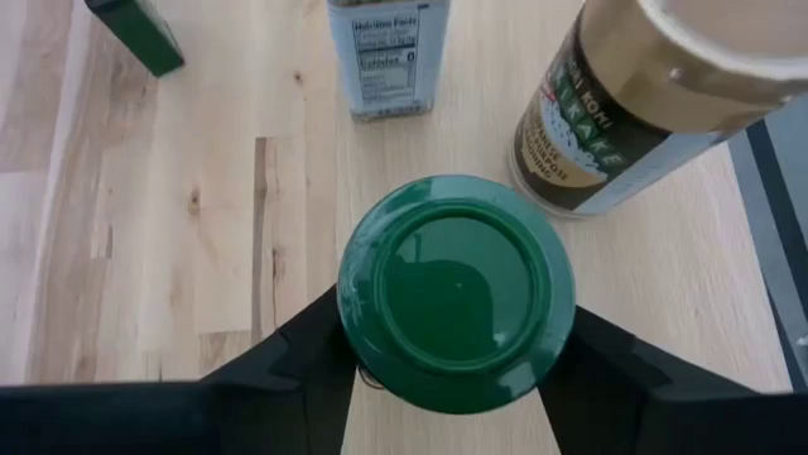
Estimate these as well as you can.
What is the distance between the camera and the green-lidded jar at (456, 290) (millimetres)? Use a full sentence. The estimated depth of the green-lidded jar at (456, 290) from the camera is 75 mm.
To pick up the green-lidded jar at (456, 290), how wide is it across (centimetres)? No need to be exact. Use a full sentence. A gripper closing on the green-lidded jar at (456, 290) needs an opening of about 4 cm.
